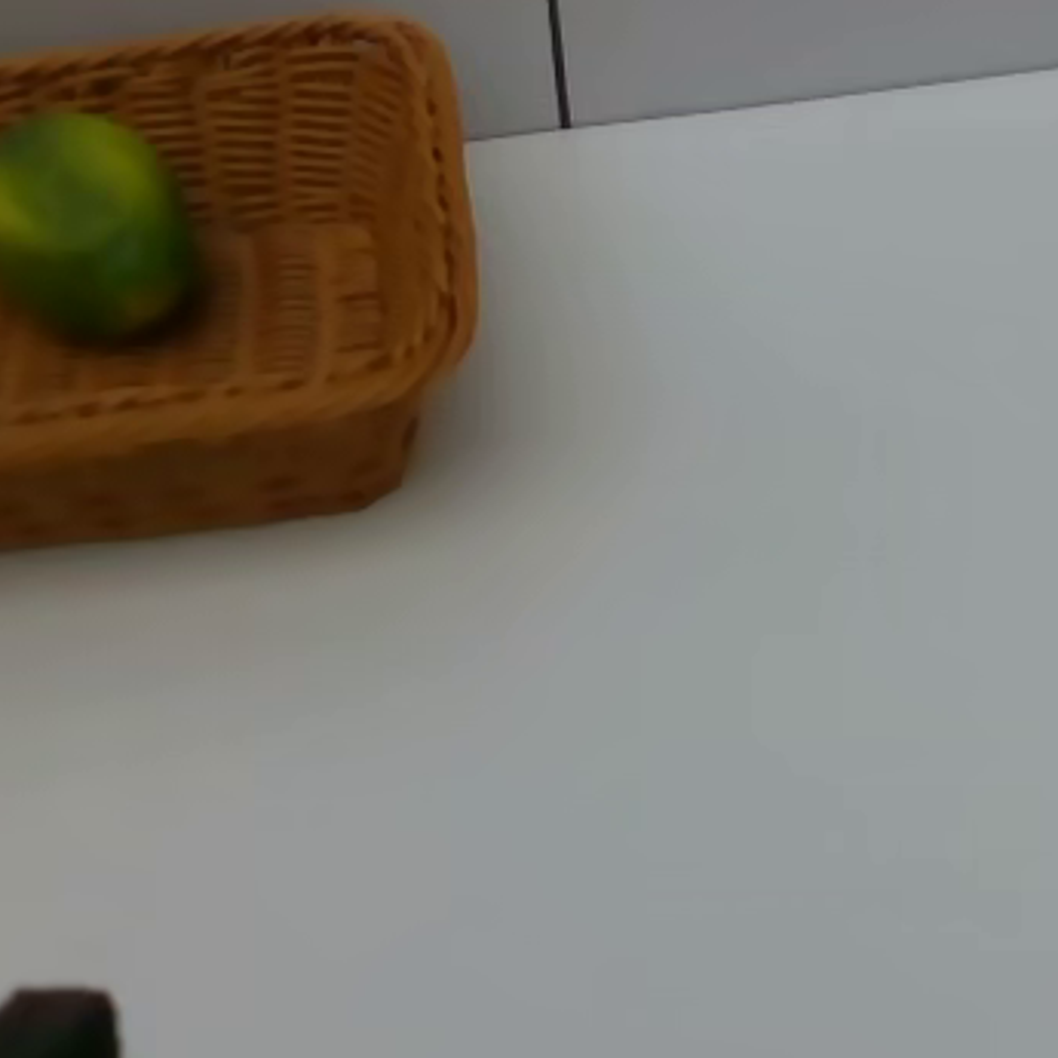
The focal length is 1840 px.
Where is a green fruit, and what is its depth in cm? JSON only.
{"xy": [72, 203], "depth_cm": 54.8}
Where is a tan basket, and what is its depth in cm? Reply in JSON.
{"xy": [65, 430], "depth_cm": 47.4}
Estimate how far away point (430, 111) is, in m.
0.570
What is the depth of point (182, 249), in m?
0.572
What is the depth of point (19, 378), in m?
0.583
